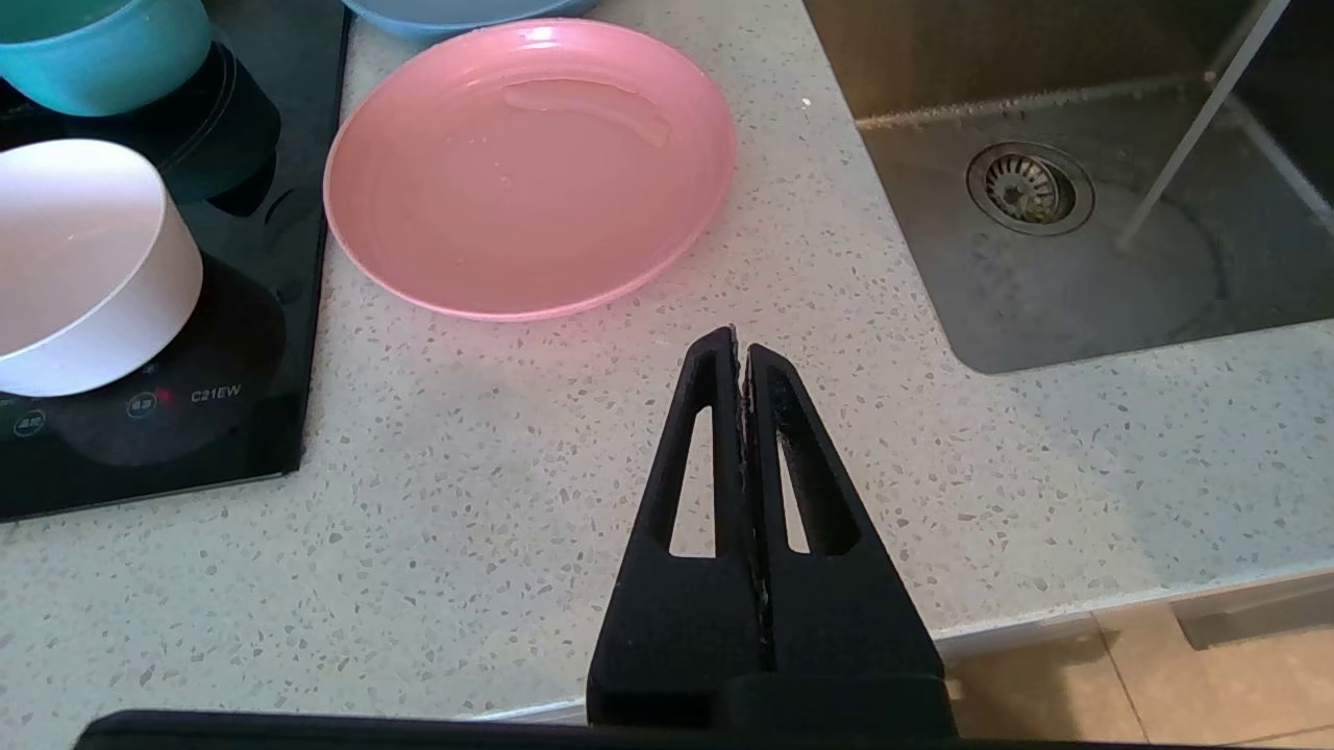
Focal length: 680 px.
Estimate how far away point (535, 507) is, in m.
0.27
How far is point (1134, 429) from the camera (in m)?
0.27
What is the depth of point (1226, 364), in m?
0.29
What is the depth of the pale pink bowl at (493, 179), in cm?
32.5
